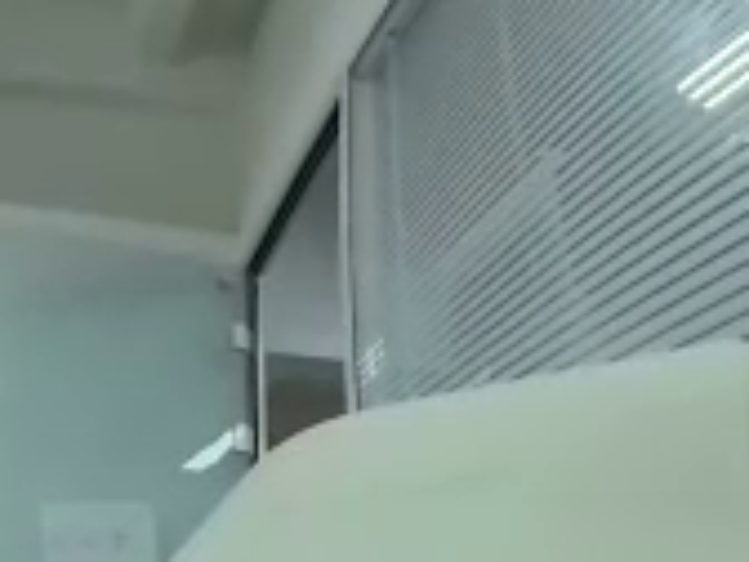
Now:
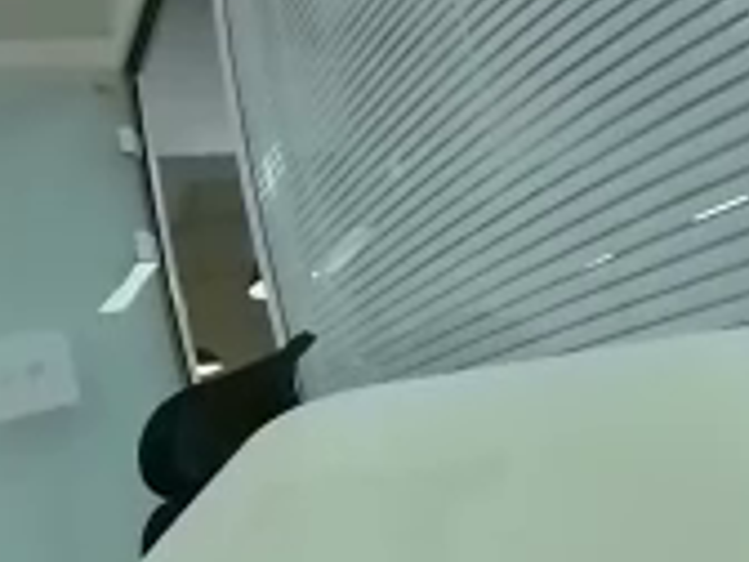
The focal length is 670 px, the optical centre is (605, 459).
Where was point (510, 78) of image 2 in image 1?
[594, 311]
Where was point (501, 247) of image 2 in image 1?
hidden
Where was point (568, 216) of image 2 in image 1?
hidden
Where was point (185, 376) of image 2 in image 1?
hidden
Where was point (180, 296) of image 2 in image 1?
hidden
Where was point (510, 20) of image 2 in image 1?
[594, 257]
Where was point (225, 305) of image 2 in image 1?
hidden
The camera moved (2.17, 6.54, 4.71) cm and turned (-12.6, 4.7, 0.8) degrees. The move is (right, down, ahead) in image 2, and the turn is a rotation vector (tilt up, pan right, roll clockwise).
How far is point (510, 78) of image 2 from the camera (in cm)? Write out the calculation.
Same point in image 1: (594, 311)
Lens distortion: too large to triangulate
Depth ≈ 59.5 cm
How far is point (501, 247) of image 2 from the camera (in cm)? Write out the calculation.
Same point in image 1: hidden, so can't triangulate
Depth ≈ 65.7 cm
